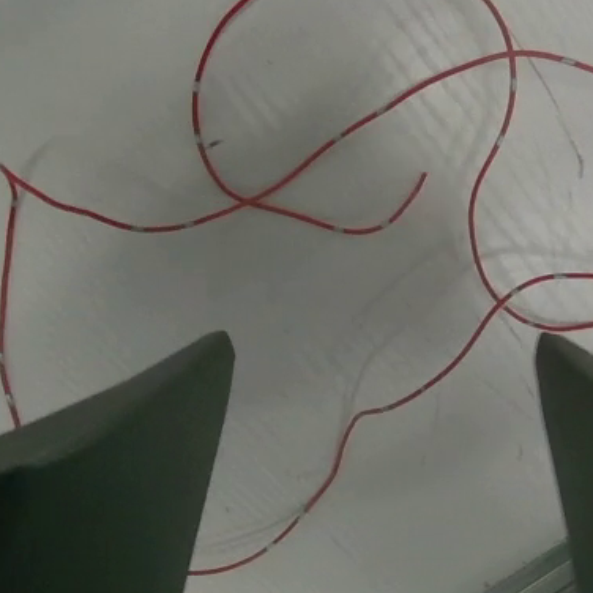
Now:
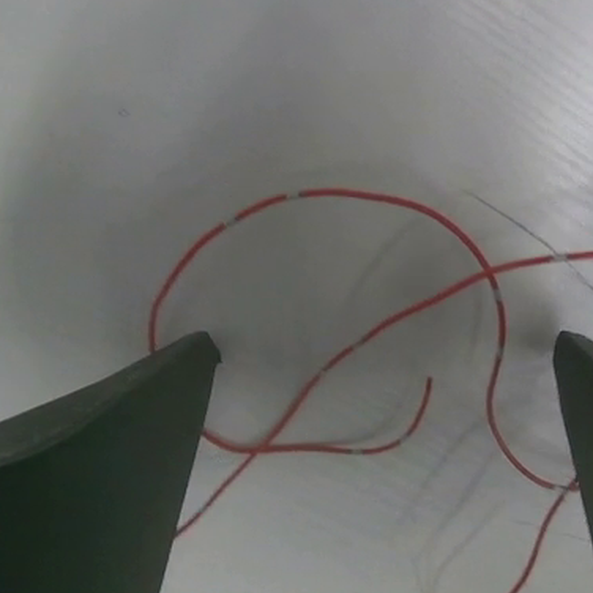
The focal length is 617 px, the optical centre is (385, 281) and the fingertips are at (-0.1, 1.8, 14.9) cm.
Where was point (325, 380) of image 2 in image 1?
[335, 148]
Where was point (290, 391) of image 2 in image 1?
[300, 154]
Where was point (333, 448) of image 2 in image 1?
[318, 221]
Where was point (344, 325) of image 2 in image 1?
[370, 90]
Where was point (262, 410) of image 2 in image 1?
[266, 166]
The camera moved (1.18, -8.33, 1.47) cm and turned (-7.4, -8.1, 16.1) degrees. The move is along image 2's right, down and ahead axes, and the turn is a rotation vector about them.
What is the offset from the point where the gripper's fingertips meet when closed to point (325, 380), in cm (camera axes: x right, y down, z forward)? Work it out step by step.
In image 1: (335, 148)
Lens distortion: small
Without the rotation = (335, 148) rotated by (7.4, 8.1, -16.1) degrees = (374, 71)
Disparity in y = 71 − 380 = -309 px
Pixels from centre = 71 − 281 = -210 px
Depth = (focal length × move down − pixels from centre × move ahead) / disparity = (617 × (-8.33) − (-210) × 1.47) / (-309) = (-5139.61 − (-308.7)) / (-309) = -4830.91 / (-309) = 15.6 cm
Right of the camera = (x − centre x) × depth / focal length = (325 − 385) × 15.6 / 617 = -1.5 cm
Down from the camera = (y − centre y) × depth / focal length = (380 − 281) × 15.6 / 617 = 2.5 cm
From the fingertips = (right, down, depth) − fingertips = (-1.5, 2.5, 15.6) − (-0.1, 1.8, 14.9) = (-1.4, 0.7, 0.7) cm
Is that point where the fingertips would close? yes
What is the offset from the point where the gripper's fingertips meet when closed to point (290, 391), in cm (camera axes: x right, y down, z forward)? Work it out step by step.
In image 1: (300, 154)
Lens distortion: small
Without the rotation = (300, 154) rotated by (7.4, 8.1, -16.1) degrees = (342, 89)
Disparity in y = 89 − 391 = -302 px
Pixels from centre = 89 − 281 = -192 px
Depth = (focal length × move down − pixels from centre × move ahead) / disparity = (617 × (-8.33) − (-192) × 1.47) / (-302) = (-5139.61 − (-282.24)) / (-302) = -4857.37 / (-302) = 16.1 cm
Right of the camera = (x − centre x) × depth / focal length = (290 − 385) × 16.1 / 617 = -2.5 cm
Down from the camera = (y − centre y) × depth / focal length = (391 − 281) × 16.1 / 617 = 2.9 cm
From the fingertips = (right, down, depth) − fingertips = (-2.5, 2.9, 16.1) − (-0.1, 1.8, 14.9) = (-2.4, 1.1, 1.2) cm
Is that point where the fingertips would close? maybe
